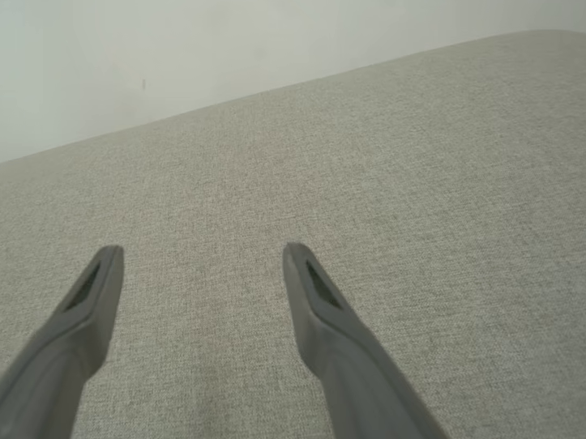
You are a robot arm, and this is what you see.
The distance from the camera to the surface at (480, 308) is 19 centimetres.
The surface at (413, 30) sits 63 centimetres from the camera.
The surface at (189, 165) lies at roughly 32 centimetres from the camera.
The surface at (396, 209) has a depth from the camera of 24 centimetres.
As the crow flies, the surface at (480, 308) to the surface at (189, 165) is 23 centimetres.
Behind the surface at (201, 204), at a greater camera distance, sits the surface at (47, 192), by 5 centimetres.
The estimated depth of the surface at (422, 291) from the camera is 20 centimetres.
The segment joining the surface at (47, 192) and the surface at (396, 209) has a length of 29 centimetres.
